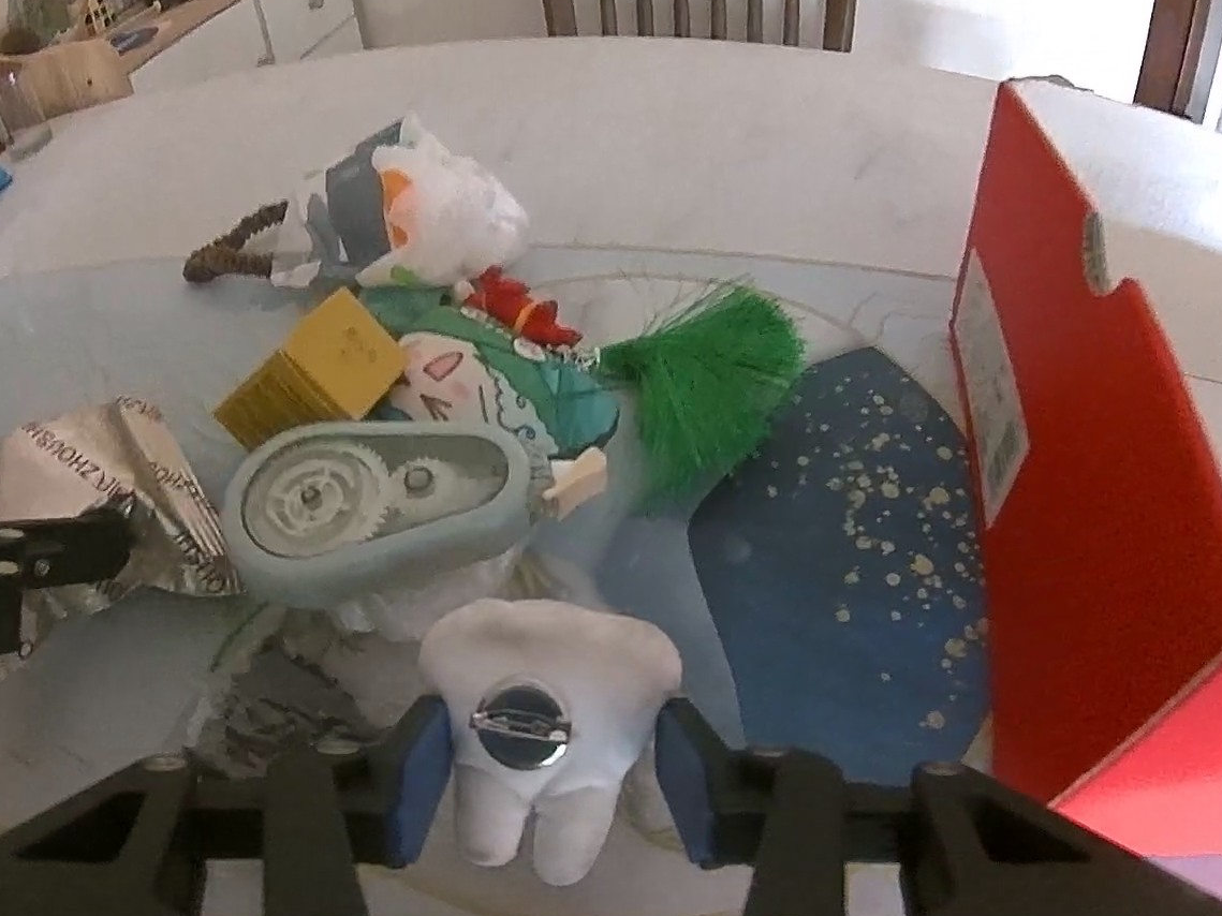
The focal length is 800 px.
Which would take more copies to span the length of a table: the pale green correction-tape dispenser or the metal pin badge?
the metal pin badge

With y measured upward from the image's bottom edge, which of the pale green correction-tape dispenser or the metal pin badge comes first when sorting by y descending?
the pale green correction-tape dispenser

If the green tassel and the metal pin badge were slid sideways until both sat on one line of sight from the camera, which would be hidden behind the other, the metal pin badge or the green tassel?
the green tassel

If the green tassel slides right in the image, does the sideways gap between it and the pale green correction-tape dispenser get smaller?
no

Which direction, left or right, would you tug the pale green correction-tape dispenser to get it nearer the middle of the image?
right

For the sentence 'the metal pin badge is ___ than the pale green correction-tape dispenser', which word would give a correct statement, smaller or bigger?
smaller

